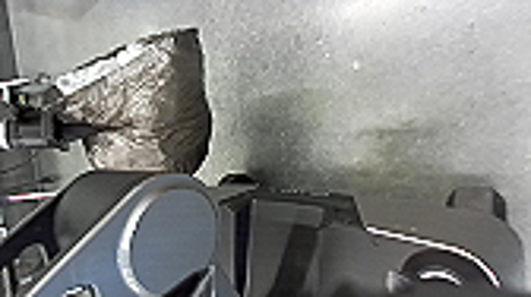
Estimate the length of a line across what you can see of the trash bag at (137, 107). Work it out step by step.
Physical span ≈ 25.4 cm
Edge pixels: (69, 118), (204, 98)
Span in the image = sqrt((204 - 69)^2 + (118 - 98)^2) = 136 px
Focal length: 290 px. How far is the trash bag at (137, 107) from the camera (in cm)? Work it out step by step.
Depth = focal length * physical span / span in the image = 290 * 25.4 / 136 = 54.2 cm
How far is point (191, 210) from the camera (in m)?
0.288
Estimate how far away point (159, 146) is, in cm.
55.0
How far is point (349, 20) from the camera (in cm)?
64.5
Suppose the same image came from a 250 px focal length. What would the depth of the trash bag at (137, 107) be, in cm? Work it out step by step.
Depth = focal length * physical span / span in the image = 250 * 25.4 / 136 = 46.7 cm
